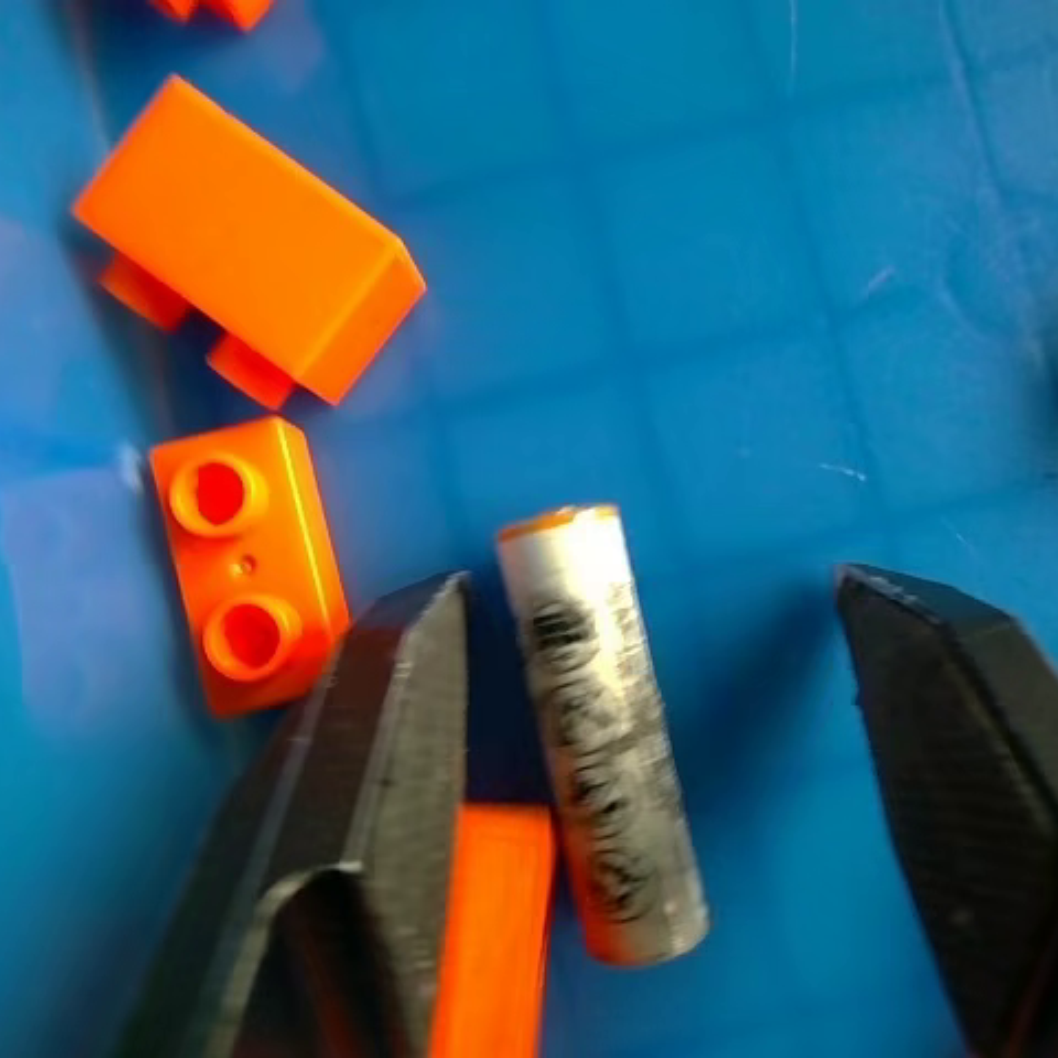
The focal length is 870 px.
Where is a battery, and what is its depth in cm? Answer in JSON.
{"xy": [565, 560], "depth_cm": 9.4}
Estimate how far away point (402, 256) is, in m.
0.09
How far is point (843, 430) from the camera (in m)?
0.11
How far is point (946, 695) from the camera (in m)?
0.07
